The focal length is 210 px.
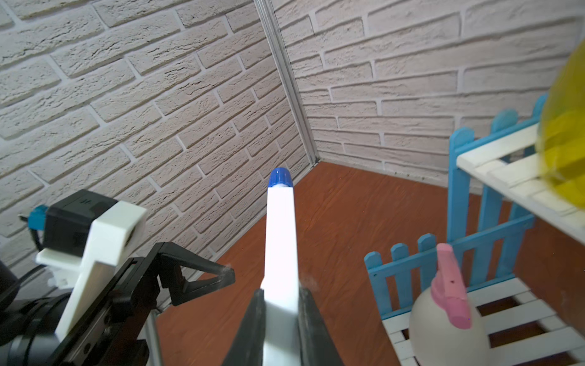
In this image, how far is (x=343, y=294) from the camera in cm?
44.0

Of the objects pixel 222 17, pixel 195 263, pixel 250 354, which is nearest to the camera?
pixel 250 354

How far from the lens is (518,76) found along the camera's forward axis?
0.378 metres

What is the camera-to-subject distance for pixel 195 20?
20.88 inches

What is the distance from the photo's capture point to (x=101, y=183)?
0.477 m

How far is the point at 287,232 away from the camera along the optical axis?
0.348 ft

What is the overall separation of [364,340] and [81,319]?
0.387m

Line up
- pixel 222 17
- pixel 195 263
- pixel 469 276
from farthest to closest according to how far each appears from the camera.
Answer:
pixel 222 17 > pixel 469 276 > pixel 195 263

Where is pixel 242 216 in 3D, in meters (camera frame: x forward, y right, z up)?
(0.753, -0.181, -0.111)

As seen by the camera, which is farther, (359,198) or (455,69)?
(359,198)

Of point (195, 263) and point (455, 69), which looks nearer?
point (195, 263)

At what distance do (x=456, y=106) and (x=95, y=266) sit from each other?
0.619 m

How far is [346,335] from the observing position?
1.257ft

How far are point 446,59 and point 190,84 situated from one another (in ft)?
1.944

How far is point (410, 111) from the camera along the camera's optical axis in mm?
537

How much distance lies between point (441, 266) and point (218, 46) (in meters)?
0.667

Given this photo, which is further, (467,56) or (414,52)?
(414,52)

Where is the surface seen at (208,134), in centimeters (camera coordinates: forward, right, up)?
(61.4, -24.8, 13.4)

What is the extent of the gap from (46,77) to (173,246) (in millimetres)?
466

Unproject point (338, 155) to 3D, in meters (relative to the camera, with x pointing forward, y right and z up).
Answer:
(0.823, 0.175, 0.099)

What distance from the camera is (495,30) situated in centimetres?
36.4

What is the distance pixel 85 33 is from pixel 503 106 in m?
0.833

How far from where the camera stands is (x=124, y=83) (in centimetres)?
46.5
